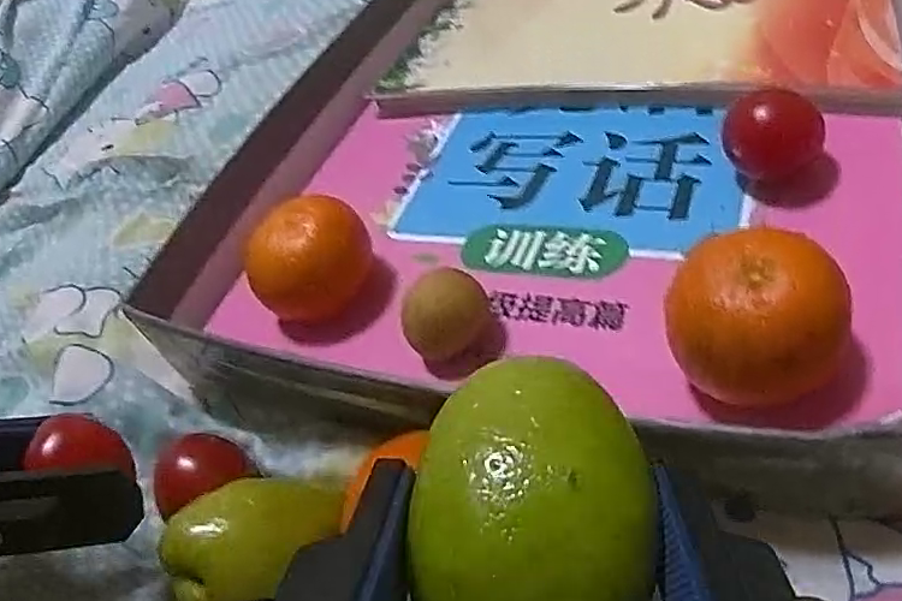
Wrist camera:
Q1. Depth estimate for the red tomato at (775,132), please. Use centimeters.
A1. 19.8 cm

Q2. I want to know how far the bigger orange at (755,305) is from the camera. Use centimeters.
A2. 14.5 cm

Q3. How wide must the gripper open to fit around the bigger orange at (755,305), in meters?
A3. 0.039 m

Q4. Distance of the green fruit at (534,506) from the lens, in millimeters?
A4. 99 mm

